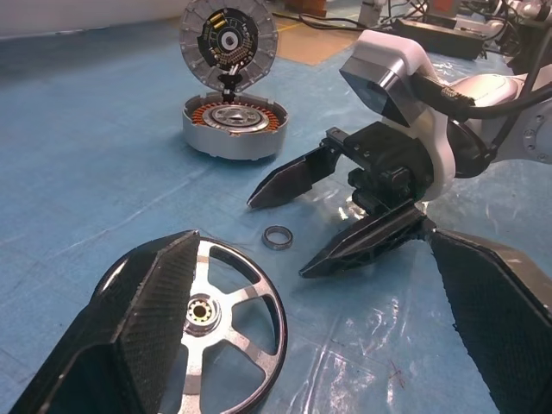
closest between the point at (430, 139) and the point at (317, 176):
The point at (430, 139).
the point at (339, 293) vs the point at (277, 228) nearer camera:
The point at (339, 293).
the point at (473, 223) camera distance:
26.2 cm.
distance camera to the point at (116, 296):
6.6 cm.
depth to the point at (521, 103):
15.8 cm.
